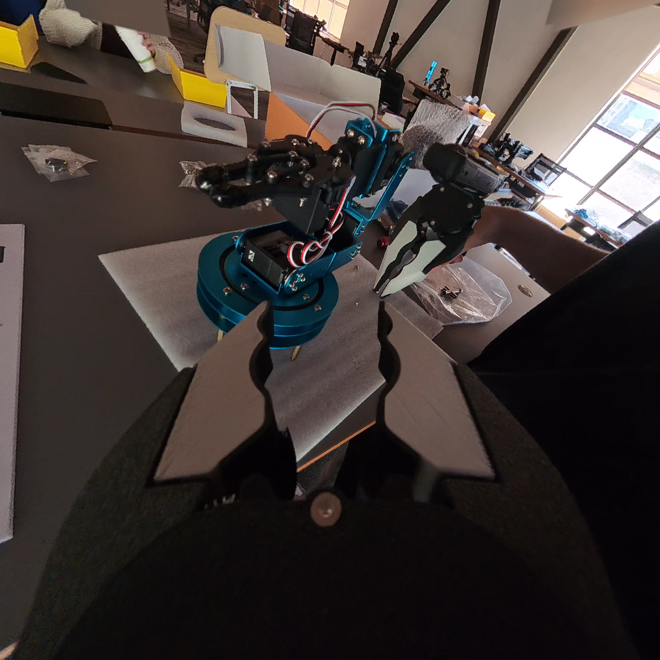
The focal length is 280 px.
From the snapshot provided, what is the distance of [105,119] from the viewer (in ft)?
1.49

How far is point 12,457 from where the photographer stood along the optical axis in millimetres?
171

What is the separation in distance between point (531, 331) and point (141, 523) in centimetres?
33.9

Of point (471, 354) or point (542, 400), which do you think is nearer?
point (542, 400)

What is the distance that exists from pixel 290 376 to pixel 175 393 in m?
0.19

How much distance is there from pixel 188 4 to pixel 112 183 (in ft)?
21.60

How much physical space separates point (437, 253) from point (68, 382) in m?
0.38

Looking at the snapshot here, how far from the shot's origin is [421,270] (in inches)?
13.97

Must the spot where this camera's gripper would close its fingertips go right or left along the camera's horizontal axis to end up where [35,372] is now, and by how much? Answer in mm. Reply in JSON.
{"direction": "left", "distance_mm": 215}

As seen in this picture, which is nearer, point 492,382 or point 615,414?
point 615,414

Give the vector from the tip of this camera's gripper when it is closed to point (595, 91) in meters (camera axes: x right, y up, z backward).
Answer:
(3.924, 3.504, -3.934)

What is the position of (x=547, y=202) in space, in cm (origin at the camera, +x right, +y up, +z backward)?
(370.2, 217.1, -470.7)

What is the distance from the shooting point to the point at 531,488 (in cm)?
5.9

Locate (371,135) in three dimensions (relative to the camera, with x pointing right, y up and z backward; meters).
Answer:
(0.031, 0.145, -0.207)

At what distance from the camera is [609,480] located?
17.2cm

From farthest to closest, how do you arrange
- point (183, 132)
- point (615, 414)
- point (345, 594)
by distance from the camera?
point (183, 132)
point (615, 414)
point (345, 594)

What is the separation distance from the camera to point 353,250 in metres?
0.28

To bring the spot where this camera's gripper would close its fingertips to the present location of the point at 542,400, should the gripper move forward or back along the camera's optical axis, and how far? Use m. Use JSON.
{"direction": "forward", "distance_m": 0.079}

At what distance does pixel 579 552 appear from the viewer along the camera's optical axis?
49 millimetres

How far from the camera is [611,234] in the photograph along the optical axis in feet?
9.87

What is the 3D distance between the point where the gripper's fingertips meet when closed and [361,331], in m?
0.19

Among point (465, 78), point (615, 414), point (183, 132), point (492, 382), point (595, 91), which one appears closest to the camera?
point (615, 414)

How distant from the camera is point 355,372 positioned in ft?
0.97

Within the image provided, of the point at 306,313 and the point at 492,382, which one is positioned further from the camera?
the point at 492,382

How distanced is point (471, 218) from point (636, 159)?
20.746ft

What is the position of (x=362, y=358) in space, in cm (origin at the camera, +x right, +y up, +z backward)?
(3.6, -3.2, -31.0)

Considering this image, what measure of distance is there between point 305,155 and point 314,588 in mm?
204
